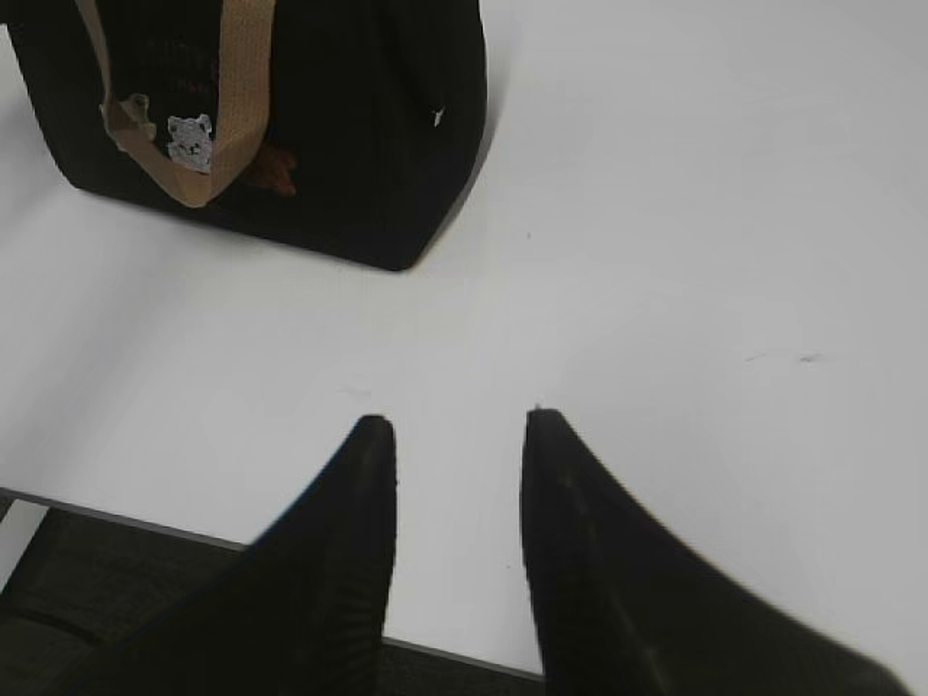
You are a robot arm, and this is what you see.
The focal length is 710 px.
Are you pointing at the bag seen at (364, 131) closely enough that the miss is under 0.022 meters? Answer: no
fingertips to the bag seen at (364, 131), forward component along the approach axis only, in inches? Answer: ~10.3 inches
